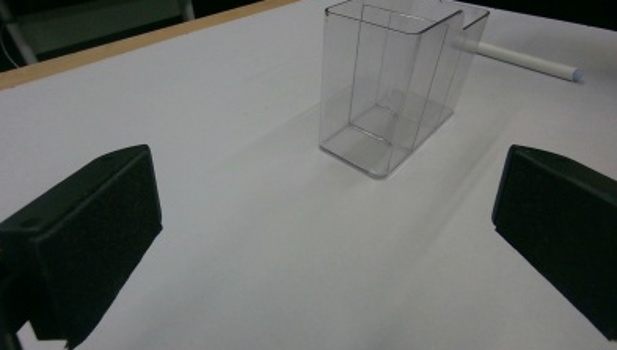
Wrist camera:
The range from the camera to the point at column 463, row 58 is 0.254 m.
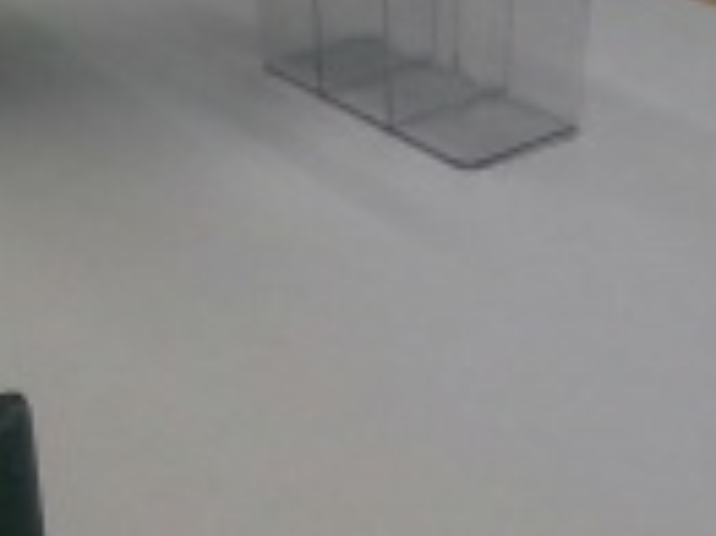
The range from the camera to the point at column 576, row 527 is 0.252 m.
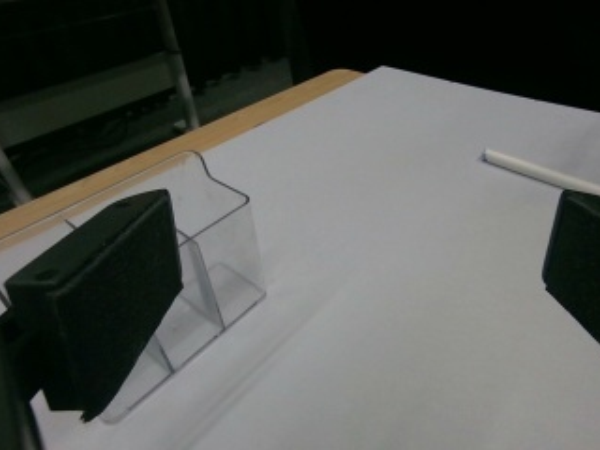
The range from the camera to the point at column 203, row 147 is 0.530 m.
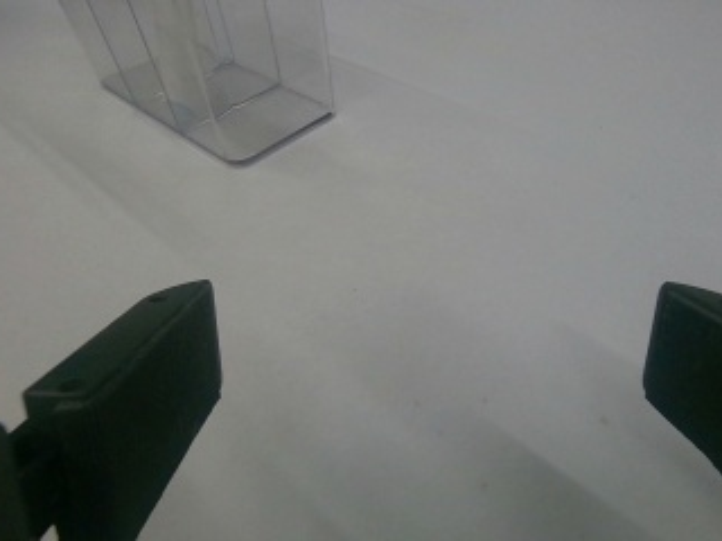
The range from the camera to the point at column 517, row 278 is 0.155 m.
